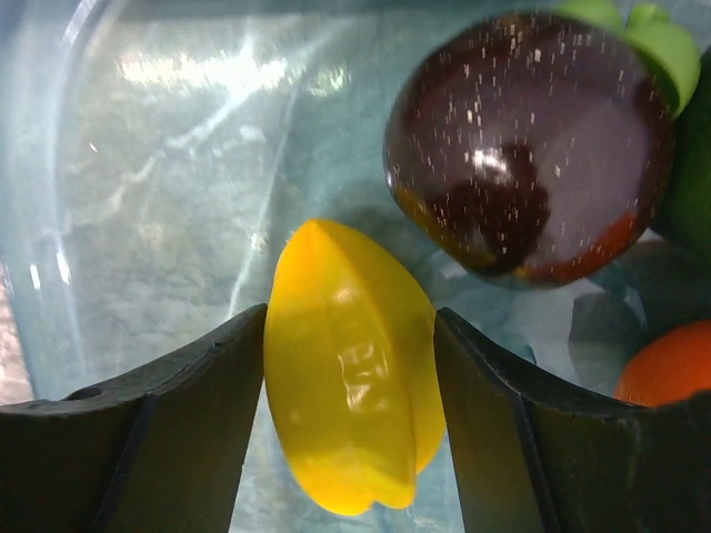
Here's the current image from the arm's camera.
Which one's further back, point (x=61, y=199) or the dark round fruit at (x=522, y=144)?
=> I think point (x=61, y=199).
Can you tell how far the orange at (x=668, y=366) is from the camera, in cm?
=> Estimated at 12.3 centimetres.
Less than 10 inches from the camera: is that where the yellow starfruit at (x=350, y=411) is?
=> Yes
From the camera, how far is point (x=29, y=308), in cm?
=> Depth: 20.0 centimetres.
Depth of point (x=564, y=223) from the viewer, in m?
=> Its depth is about 0.090 metres.
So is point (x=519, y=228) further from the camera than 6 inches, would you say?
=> No
